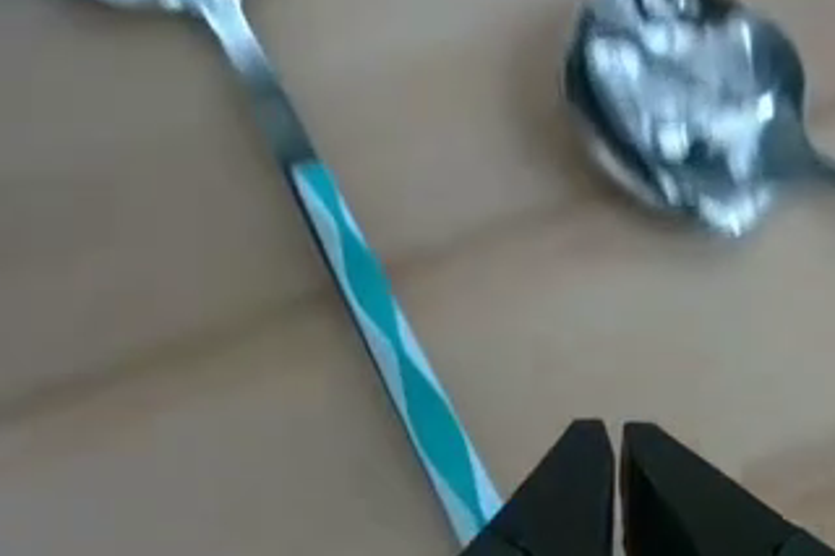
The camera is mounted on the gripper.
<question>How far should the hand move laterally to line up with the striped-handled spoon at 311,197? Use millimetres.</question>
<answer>43 millimetres left</answer>
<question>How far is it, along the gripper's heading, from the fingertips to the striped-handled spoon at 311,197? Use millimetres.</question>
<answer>22 millimetres</answer>
